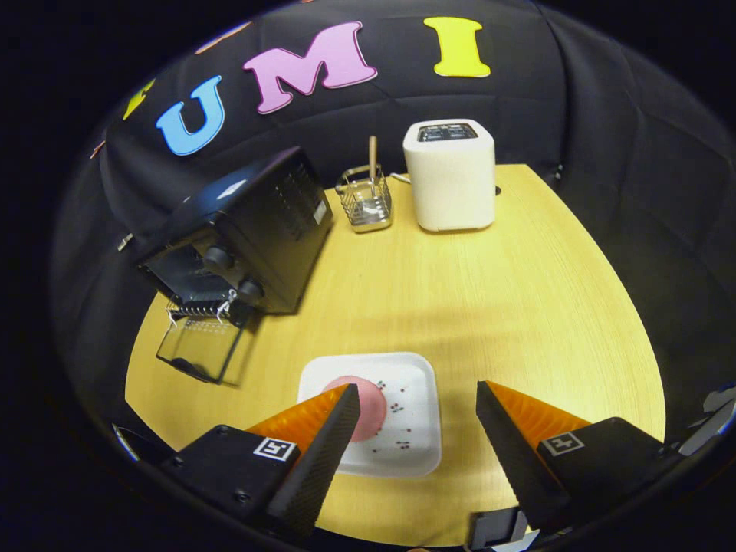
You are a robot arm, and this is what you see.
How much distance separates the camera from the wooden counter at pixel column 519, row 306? 254 mm from the camera.
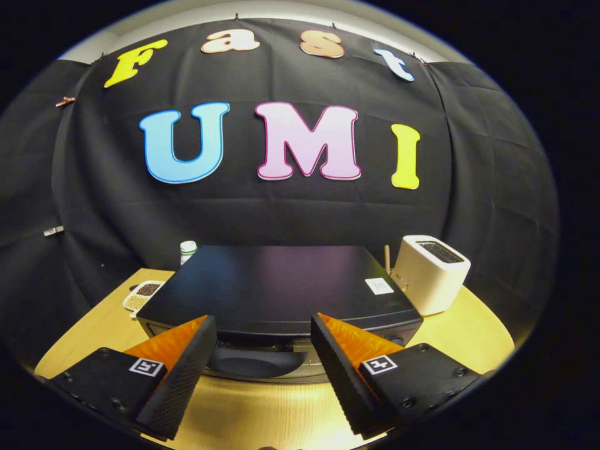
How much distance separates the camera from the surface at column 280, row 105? 581 mm from the camera.
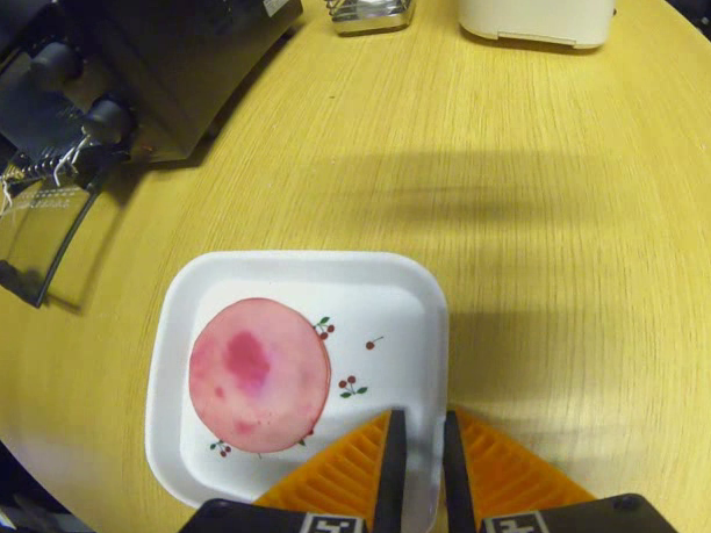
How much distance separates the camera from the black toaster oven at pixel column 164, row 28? 177 mm from the camera.
